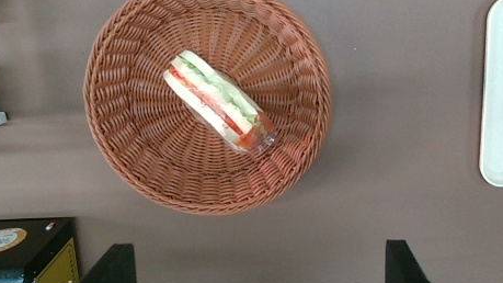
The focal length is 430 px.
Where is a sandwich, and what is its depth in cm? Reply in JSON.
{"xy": [218, 102], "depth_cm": 46.6}
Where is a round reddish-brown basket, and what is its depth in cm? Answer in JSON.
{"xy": [112, 108], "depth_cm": 53.2}
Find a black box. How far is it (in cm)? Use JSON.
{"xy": [1, 251], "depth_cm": 50.5}
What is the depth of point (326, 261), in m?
0.616
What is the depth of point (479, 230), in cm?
61.5
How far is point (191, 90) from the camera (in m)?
0.479
